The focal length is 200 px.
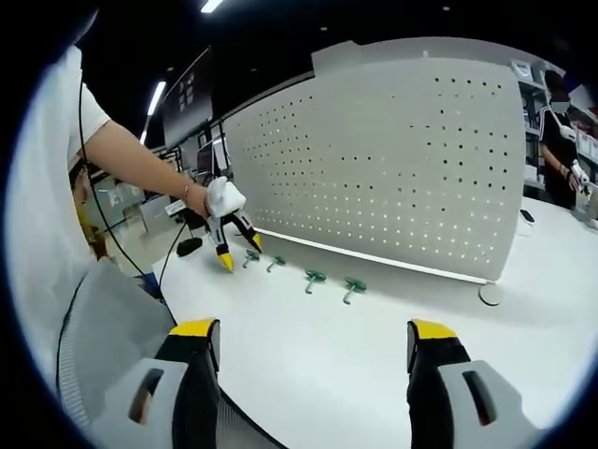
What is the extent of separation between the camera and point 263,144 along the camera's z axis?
44.9 cm

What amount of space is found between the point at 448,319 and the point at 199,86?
104.5 centimetres

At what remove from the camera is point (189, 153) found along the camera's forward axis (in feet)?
11.769

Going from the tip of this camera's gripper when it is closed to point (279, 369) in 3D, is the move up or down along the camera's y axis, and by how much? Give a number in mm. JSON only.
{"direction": "down", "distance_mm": 123}

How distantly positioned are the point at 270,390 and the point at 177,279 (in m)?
0.387

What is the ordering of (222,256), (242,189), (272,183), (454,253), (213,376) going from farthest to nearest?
1. (242,189)
2. (272,183)
3. (222,256)
4. (454,253)
5. (213,376)

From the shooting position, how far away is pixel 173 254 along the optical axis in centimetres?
55.6

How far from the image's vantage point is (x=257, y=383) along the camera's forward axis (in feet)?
0.610

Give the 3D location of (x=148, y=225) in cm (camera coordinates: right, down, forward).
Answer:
(-348.8, -9.1, 319.2)

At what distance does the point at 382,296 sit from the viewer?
30.0 cm

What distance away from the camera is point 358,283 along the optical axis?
1.058 feet

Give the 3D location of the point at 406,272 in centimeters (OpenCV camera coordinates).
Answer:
(18.3, 8.1, 33.8)

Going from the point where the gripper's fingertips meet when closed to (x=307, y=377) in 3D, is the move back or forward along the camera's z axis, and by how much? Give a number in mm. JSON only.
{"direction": "forward", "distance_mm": 64}

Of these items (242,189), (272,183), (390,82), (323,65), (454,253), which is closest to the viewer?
(390,82)

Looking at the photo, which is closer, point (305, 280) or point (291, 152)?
point (305, 280)

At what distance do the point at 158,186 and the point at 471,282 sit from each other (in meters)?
0.640

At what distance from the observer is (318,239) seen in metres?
0.471

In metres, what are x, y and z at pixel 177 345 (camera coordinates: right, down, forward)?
(-0.065, 0.056, 0.068)

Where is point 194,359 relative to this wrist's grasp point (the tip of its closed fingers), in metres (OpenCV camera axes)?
(-0.062, 0.001, -0.066)

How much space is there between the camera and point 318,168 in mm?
386

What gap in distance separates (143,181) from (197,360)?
1.268 ft

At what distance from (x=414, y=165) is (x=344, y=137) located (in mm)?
132

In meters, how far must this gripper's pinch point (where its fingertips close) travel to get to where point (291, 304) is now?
0.205

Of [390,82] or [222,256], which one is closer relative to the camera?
[390,82]

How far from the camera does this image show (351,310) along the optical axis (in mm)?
285

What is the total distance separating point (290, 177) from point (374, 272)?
0.276 meters

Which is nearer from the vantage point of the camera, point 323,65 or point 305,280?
point 305,280
